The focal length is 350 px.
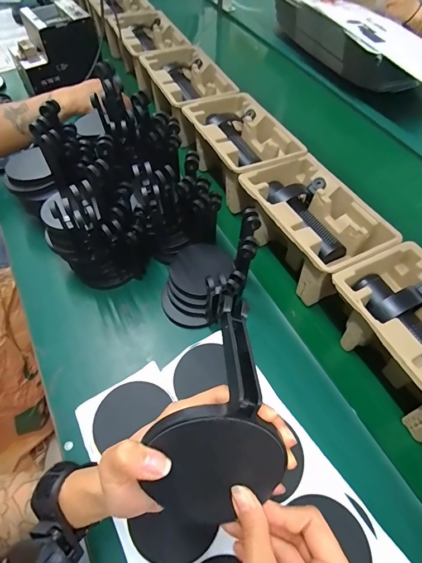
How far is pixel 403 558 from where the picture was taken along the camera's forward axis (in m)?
0.348

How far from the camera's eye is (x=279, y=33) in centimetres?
111.1

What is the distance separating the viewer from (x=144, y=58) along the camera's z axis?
784mm

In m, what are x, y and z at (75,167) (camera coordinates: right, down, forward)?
(-0.214, -0.179, 0.557)

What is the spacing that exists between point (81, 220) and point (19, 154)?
1.031 feet

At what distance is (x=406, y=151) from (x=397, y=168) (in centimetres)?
8.2

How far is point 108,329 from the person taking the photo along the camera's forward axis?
53.0 centimetres

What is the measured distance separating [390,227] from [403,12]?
0.878m

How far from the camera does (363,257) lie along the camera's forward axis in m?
0.477

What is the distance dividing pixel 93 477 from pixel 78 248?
12.64 inches

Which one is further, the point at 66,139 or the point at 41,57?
the point at 41,57

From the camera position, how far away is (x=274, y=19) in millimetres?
1099

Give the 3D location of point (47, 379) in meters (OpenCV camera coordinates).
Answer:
(-0.225, 0.135, 0.486)

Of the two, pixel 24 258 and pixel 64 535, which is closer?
pixel 64 535

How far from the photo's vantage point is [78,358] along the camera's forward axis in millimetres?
497

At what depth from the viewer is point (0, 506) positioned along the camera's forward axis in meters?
0.324

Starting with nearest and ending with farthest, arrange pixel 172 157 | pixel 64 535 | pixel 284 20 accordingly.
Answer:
1. pixel 64 535
2. pixel 172 157
3. pixel 284 20

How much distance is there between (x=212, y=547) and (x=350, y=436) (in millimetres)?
241

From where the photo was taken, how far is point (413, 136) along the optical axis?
41.69 inches

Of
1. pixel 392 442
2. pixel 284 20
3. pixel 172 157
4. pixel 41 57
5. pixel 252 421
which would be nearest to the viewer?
pixel 252 421

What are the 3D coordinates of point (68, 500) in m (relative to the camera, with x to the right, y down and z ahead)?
(-0.115, 0.177, 0.285)

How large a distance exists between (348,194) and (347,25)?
0.614 metres
